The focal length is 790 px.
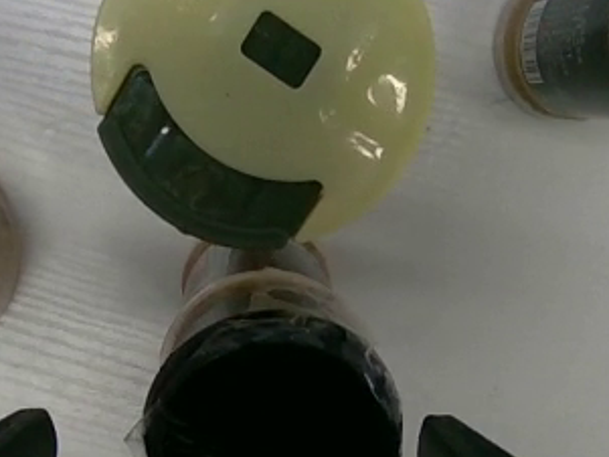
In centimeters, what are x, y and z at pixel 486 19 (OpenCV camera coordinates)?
(4.6, -5.3, 21.4)

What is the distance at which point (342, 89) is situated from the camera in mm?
109

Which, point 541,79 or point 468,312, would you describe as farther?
point 468,312

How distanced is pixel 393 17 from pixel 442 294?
0.13 metres

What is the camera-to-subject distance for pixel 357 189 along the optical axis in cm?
11.1

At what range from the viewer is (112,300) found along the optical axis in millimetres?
217

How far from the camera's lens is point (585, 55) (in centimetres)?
16.3

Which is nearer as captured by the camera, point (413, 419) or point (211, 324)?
point (211, 324)

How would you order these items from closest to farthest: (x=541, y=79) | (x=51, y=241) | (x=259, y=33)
(x=259, y=33) < (x=541, y=79) < (x=51, y=241)

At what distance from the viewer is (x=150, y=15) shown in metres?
0.10

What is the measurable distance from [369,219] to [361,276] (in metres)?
0.02

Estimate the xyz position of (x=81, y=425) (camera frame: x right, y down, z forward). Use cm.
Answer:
(-6.5, 5.7, 22.2)

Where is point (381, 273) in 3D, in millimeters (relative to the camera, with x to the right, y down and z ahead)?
(21, 13, 222)

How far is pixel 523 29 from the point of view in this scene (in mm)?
199

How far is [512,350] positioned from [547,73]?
0.267 ft

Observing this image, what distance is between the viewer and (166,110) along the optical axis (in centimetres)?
10.8

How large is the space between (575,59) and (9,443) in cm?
13.2

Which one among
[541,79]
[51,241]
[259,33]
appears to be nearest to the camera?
[259,33]

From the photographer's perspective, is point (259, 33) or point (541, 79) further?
point (541, 79)

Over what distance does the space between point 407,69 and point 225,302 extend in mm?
44

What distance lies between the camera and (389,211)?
8.64 inches

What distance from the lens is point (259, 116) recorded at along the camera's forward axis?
108 mm

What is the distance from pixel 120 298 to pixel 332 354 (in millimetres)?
116
